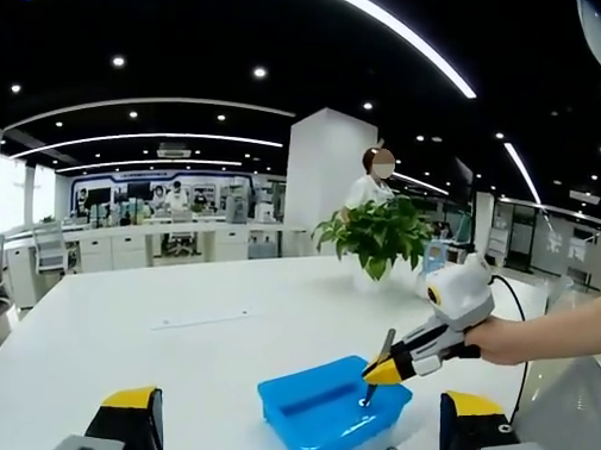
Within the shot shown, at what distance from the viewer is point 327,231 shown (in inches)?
32.51

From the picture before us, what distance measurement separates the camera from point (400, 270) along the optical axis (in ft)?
3.788

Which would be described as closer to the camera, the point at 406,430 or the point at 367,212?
the point at 406,430

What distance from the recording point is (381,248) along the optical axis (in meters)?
0.734

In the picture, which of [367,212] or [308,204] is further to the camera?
[308,204]

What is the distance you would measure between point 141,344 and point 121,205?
5.384m

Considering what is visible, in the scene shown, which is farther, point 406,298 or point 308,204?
point 308,204

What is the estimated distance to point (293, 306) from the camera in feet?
2.144

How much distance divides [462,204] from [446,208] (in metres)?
3.534

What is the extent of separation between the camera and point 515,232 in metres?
4.115

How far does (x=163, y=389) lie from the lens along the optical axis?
0.271 meters

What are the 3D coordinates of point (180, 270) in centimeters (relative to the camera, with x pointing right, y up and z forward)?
(-48.3, -16.7, 91.1)

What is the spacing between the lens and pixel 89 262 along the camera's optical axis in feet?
6.118

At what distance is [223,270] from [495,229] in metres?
5.985

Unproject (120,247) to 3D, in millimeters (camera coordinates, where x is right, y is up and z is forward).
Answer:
(-1809, -132, 2052)

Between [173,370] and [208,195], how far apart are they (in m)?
5.725

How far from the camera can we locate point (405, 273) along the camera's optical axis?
112.1 cm
